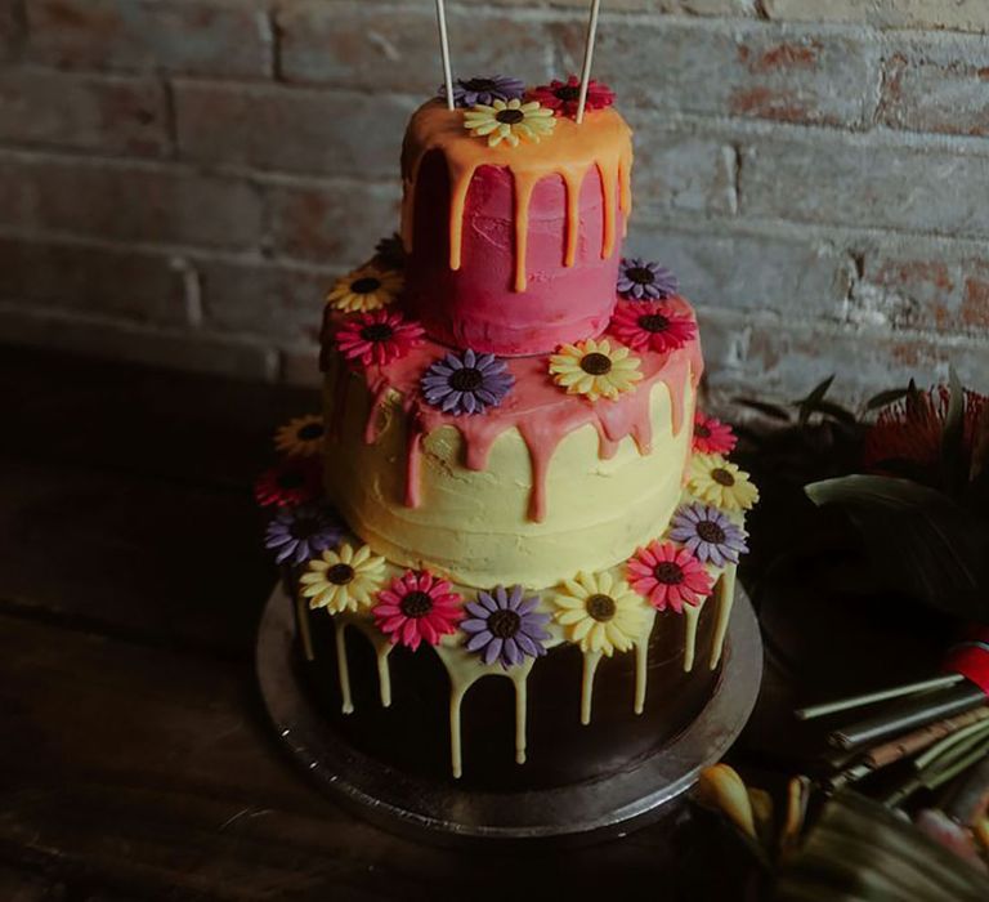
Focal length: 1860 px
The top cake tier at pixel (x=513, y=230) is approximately 14.6 cm in width.
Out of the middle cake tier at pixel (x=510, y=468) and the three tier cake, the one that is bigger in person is the three tier cake.
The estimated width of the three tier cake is 29.5 cm.
